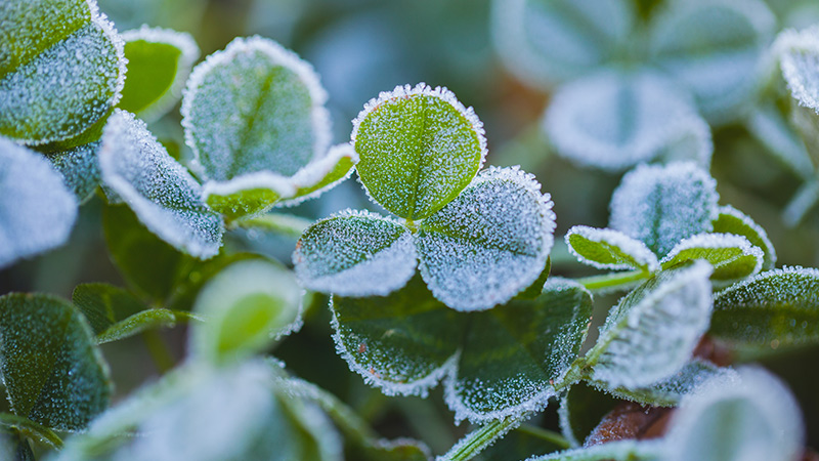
**What's nearer the camera in this picture, point <368, 12> or the broad leaf blade at <487, 241>?**
The broad leaf blade at <487, 241>

**How far away does point <7, 313> sit from the point where this was shot? Round it.**
8 centimetres

**Depth check: is the small leaflet at <626, 121> in front of point <485, 370> from the camera's point of view?**
No

**Depth reading at point <589, 63>? Round it.**
12 centimetres

